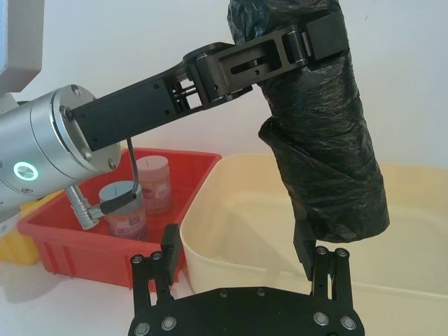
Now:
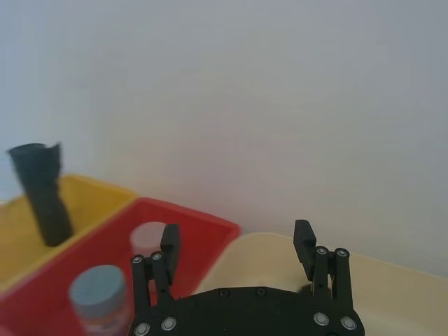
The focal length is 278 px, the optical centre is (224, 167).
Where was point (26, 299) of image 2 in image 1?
[52, 218]
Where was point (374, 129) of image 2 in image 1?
hidden
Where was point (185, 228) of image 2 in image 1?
[173, 165]
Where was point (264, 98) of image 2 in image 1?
hidden
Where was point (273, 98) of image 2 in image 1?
hidden
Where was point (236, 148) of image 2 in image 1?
hidden
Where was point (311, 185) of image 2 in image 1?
hidden
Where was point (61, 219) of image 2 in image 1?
hidden
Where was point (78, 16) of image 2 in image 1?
out of view
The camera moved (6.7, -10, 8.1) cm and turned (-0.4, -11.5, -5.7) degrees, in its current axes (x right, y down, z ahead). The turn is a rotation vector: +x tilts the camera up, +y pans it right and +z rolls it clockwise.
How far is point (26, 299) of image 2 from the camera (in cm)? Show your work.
Match in image 1: (52, 218)
Lens distortion: small
Corrected for the turn = (52, 218) rotated by (0.4, 11.5, 5.7) degrees = (118, 198)
Parallax in y = 198 - 299 = -101 px
Pixels from centre = 198 - 167 = 31 px
Depth = (focal length · move down - pixels from centre · move ahead) / parallax = (278 · (-10) - 31 · 8.1) / (-101) = (-2780 - 251.1) / (-101) = -3031.1 / (-101) = 30.0 cm
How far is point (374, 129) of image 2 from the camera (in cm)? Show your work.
Match in image 1: hidden, so can't triangulate
Estimated depth ≈ 32.2 cm
